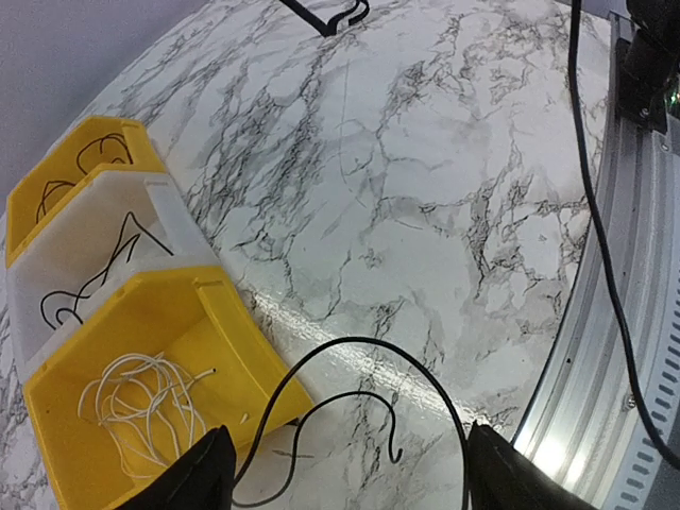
Does the right side of the frame lie nearer to the yellow plastic bin at column 185, row 313 than the left side does?
Answer: no
In a left-to-right scan of the image, is the white translucent bin at column 71, row 250 met before or after the midpoint?
Answer: before
